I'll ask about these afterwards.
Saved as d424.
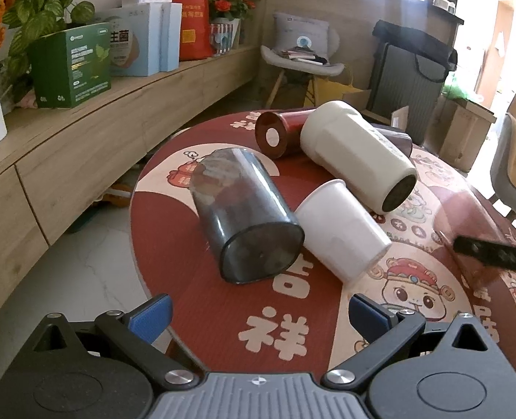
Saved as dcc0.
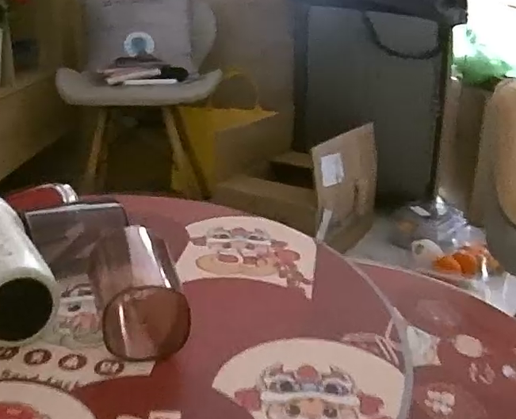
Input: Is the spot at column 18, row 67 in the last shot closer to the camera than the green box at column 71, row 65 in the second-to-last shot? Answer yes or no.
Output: No
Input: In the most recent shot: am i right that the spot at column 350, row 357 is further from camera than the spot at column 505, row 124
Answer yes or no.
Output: No
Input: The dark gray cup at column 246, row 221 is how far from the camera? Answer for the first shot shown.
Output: 167mm
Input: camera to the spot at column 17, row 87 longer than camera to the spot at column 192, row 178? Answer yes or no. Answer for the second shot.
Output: No
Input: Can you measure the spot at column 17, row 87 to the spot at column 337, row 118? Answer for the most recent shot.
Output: 957mm
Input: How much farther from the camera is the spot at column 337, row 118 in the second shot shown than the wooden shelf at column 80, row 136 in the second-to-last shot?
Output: 1332mm
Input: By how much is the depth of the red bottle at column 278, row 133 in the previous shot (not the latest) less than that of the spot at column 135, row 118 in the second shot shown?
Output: 1569mm
